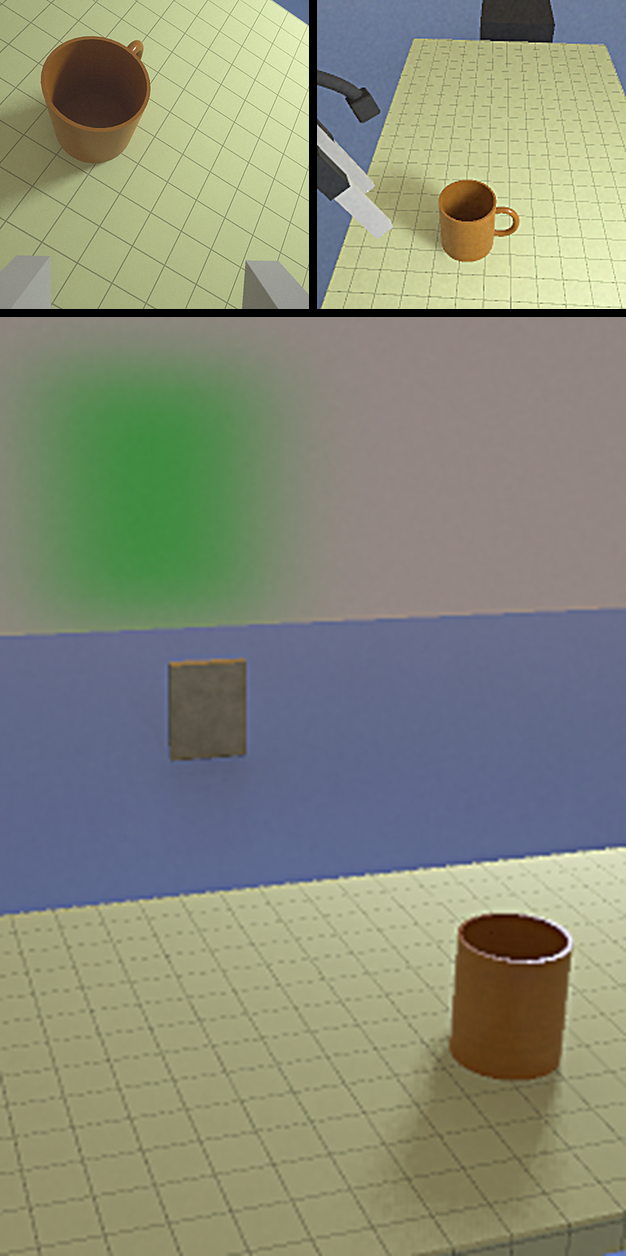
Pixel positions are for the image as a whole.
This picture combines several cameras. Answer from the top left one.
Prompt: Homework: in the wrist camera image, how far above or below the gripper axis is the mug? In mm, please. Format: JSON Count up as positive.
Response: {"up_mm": 91}

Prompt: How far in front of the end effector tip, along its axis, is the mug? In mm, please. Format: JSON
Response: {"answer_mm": 209}

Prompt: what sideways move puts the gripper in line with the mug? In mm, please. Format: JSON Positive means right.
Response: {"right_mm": -62}

